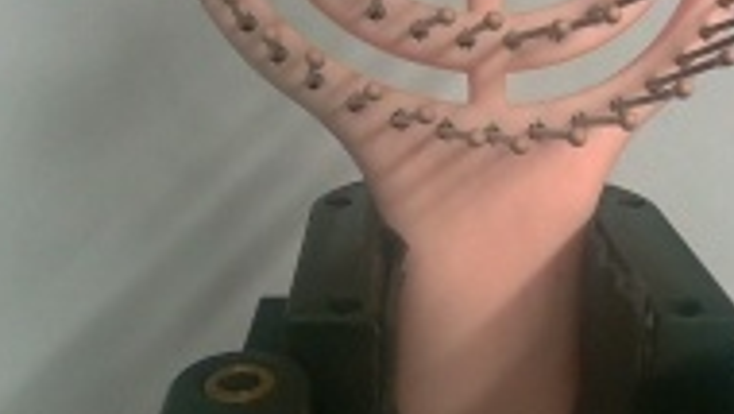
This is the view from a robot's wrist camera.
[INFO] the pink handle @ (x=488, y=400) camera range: 0.093 meters
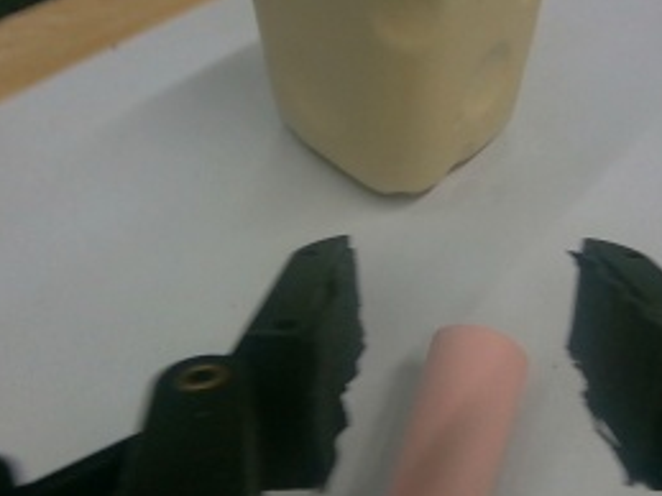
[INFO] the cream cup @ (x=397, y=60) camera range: 0.166 meters
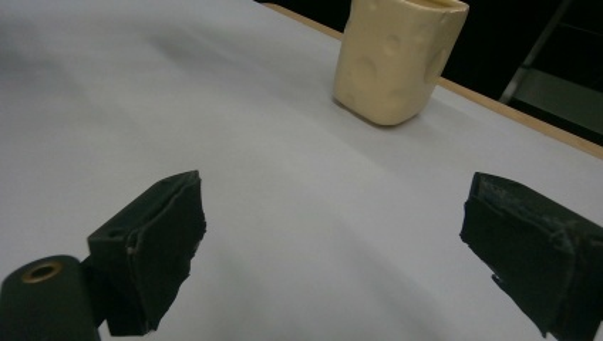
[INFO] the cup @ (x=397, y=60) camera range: 0.258 meters
